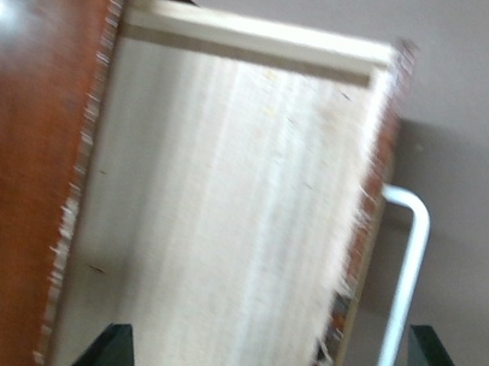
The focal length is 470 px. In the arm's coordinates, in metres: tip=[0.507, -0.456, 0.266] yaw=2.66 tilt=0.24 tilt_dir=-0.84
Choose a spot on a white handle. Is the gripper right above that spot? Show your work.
White handle: at (411, 200)
Spot straight below the gripper: (330, 263)
Error right in the picture ≈ 0.049 m
Error up in the picture ≈ 0.038 m
Picture right, in the arm's axes = (cos(yaw), sin(yaw)) = (cos(2.66), sin(2.66)) = (-0.886, 0.463)
Picture up, in the arm's axes = (-sin(yaw), cos(yaw)) = (-0.463, -0.886)
Move = error right × picture right + error up × picture up = 0.049 × (-0.886, 0.463) + 0.038 × (-0.463, -0.886) = (-0.061, -0.011) m
Goal = tip + move = (0.507, -0.456) + (-0.061, -0.011) = (0.446, -0.467) m
Length of the move = √((-0.061)² + (-0.011)²) = 0.062 m
Lined up (within 0.02 m)? 0.062 ≥ 0.02, so no
